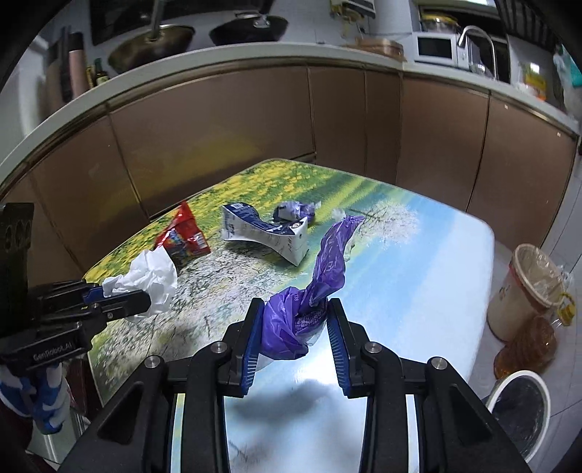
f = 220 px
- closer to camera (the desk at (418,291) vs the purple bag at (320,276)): The purple bag
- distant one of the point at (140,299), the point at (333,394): The point at (333,394)
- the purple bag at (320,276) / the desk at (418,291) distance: 0.194 m
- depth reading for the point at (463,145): 0.717 m
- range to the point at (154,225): 0.412 m
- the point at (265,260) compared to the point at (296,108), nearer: The point at (265,260)
